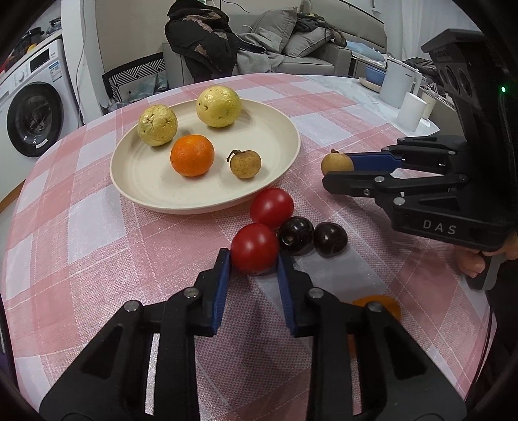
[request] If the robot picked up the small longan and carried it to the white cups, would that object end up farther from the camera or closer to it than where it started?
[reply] Farther.
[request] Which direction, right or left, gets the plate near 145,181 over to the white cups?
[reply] Right.
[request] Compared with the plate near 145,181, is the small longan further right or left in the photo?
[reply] Right.
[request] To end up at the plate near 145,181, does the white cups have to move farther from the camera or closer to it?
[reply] Closer.
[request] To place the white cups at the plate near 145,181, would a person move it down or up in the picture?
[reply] Down.
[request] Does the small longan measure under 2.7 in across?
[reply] Yes.
